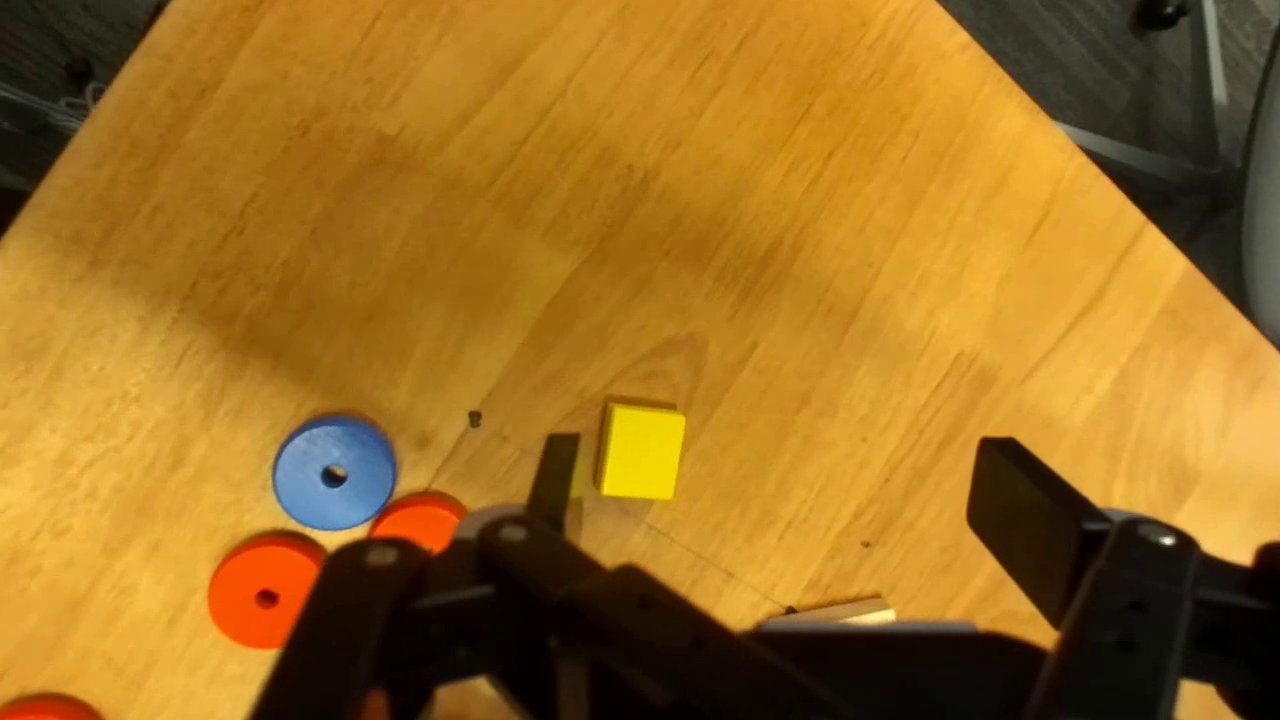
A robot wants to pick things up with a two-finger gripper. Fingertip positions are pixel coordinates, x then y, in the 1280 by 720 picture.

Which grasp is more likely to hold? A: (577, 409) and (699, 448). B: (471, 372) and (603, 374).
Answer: A

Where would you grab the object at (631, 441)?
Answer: [[568, 442], [700, 454]]

